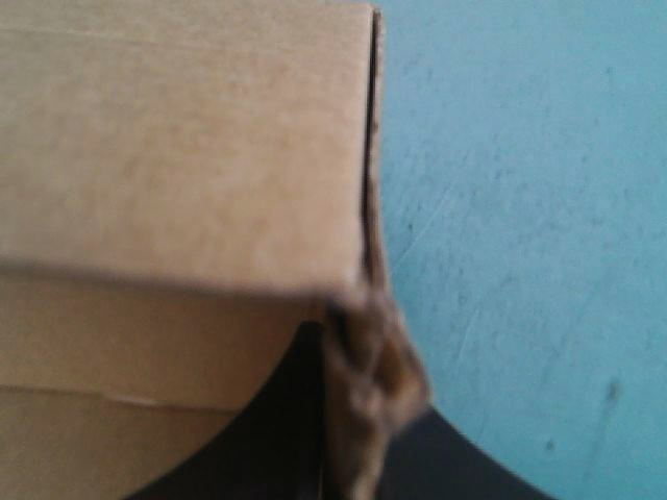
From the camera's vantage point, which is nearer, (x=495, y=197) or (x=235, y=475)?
(x=235, y=475)

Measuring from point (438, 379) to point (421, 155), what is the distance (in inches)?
3.83

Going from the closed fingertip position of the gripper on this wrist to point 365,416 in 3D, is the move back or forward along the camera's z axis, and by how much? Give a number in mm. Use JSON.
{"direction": "back", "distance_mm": 41}

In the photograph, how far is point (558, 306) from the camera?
8.84 inches

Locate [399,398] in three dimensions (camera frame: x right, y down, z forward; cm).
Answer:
(1.1, 2.9, 8.8)

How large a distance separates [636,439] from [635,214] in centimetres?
9.8

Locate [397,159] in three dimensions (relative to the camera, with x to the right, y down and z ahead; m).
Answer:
(0.028, -0.029, 0.223)

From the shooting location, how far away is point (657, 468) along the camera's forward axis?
0.226 metres

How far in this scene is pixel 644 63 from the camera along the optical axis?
223 mm

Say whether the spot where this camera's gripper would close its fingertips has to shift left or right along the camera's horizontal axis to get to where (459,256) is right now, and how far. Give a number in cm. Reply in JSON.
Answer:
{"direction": "right", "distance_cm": 5.4}

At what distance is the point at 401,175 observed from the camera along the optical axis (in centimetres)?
22.3

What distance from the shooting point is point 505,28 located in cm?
22.2

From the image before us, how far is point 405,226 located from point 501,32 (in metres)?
0.092

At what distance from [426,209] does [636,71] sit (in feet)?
0.352

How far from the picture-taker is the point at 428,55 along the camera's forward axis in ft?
0.729

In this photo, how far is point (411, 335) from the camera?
222 mm

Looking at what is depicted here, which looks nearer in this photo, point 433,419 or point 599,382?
point 433,419

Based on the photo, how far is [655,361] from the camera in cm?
22.5

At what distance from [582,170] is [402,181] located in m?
0.077

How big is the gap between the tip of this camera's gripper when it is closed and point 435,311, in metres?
0.109

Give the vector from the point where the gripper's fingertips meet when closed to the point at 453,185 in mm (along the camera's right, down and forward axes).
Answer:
(51, -50, 101)

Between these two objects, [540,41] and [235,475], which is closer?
[235,475]

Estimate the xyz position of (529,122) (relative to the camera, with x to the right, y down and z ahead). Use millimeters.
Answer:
(85, -45, 223)

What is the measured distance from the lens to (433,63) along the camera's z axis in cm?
22.2

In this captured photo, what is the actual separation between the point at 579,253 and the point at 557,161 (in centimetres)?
4.1
